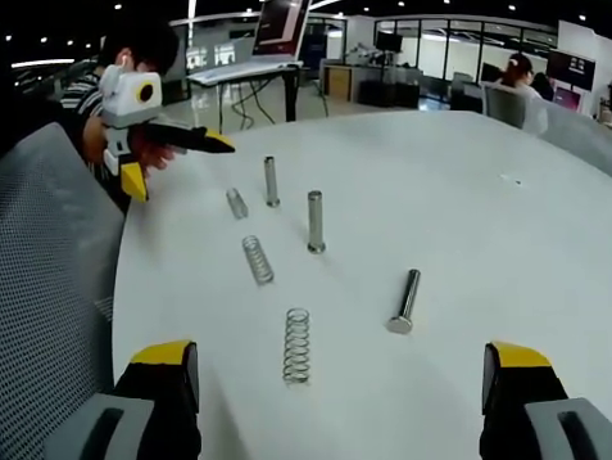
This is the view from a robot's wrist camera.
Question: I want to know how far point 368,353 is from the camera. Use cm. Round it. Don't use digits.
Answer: Sixteen centimetres.

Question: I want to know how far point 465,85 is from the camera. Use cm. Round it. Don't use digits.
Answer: Three hundred twenty-eight centimetres.

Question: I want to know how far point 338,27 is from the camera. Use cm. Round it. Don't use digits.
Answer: Four hundred fifty-six centimetres.

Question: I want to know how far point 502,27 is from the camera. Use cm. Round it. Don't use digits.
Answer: Two hundred eighty-eight centimetres.

